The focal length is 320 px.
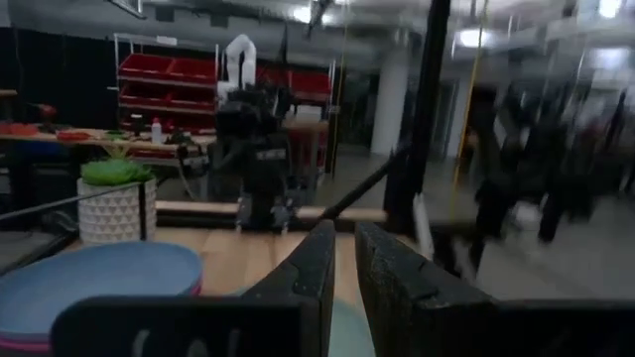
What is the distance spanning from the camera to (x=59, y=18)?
3940 millimetres

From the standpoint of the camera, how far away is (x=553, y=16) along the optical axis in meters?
4.017

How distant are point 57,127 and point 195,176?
3203mm

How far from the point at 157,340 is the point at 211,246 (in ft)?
2.204

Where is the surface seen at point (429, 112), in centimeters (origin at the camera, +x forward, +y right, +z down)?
(71.9, 24.5, -15.5)

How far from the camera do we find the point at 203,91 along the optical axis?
4.052 meters

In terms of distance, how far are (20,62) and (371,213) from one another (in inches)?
181.38

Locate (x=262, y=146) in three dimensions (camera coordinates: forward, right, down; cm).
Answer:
(52.5, -9.3, -5.8)

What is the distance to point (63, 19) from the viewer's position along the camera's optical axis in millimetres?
3958

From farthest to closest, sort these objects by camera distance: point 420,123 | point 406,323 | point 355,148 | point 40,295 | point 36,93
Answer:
point 355,148 → point 36,93 → point 420,123 → point 40,295 → point 406,323

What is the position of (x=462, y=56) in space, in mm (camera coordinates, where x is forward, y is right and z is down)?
(4301, 1929, -1692)

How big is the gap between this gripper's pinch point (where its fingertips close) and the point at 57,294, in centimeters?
39.3

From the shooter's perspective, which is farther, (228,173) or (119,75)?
(119,75)

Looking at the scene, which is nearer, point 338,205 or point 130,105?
point 338,205

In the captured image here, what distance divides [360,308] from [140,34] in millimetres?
4942

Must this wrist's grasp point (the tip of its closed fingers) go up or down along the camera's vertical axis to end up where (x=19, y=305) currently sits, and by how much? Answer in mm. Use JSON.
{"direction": "down", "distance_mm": 101}

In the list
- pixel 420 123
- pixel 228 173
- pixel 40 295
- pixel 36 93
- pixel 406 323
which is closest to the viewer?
pixel 406 323

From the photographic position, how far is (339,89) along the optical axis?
4857mm

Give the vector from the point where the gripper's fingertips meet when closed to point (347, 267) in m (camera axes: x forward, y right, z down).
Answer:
(0.527, 0.046, 0.151)

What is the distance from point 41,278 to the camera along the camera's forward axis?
34.9cm

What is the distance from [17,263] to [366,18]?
481.6cm

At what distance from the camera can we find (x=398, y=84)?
487.7cm

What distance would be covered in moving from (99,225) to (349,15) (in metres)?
4.673

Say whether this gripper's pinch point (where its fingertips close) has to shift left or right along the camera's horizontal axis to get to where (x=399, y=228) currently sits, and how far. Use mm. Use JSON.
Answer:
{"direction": "right", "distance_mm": 199}

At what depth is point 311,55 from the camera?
4.691m

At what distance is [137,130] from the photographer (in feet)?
10.635

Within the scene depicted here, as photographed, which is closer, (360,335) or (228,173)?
(360,335)
